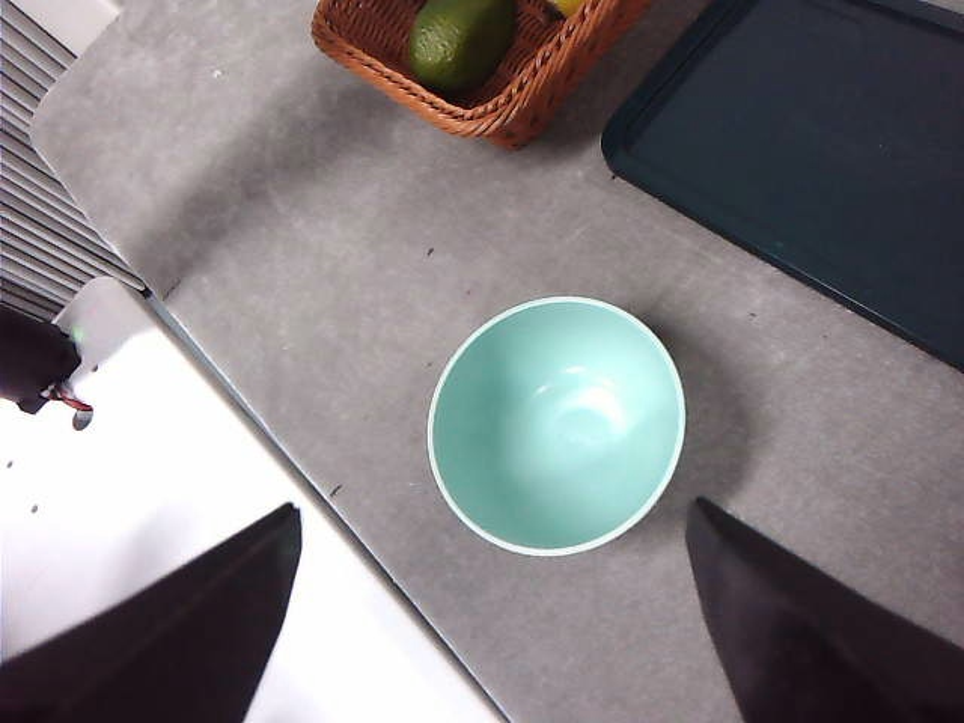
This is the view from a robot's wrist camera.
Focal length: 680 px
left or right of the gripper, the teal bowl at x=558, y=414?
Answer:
right
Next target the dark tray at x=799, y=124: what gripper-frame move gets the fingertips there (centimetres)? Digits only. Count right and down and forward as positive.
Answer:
(+16.4, -5.7, +28.5)
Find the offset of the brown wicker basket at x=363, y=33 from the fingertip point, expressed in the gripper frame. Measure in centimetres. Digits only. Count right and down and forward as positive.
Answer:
(-9.0, -11.1, +41.8)
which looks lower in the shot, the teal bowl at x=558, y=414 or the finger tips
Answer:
the finger tips
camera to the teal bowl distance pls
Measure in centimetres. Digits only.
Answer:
36.0
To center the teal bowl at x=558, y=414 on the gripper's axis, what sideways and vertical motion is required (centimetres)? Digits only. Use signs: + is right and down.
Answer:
(+3.4, +8.6)
